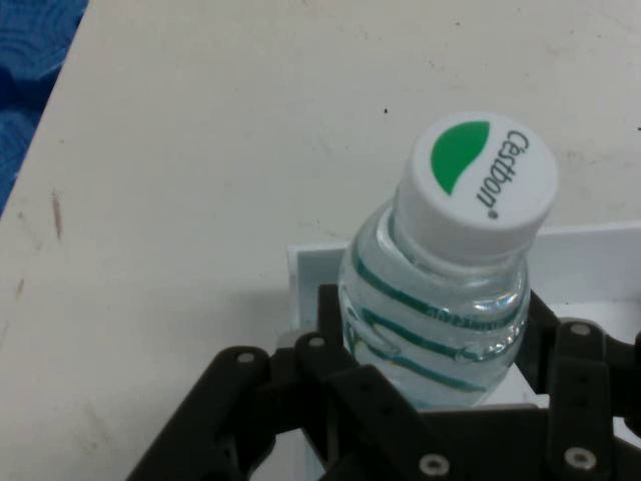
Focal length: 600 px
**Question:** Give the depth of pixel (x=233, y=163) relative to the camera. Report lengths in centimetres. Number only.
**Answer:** 37.1

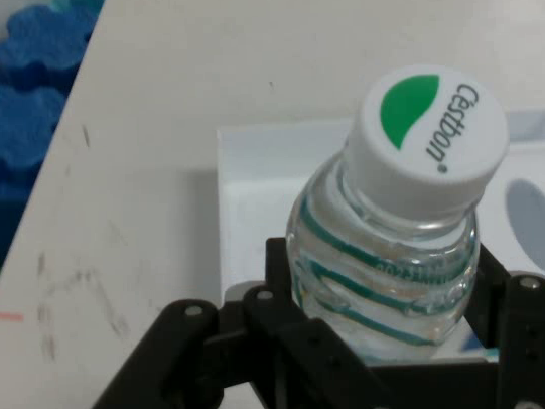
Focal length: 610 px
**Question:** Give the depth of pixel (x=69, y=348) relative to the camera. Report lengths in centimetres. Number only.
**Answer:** 50.0

